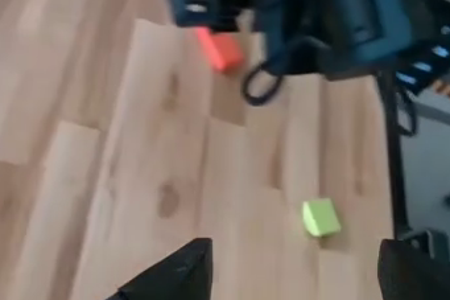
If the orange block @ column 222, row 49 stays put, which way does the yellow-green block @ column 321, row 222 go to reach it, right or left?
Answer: Left.
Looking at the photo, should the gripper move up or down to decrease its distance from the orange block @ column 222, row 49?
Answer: Up.
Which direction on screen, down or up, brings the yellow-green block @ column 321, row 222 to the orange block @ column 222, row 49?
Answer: Up.
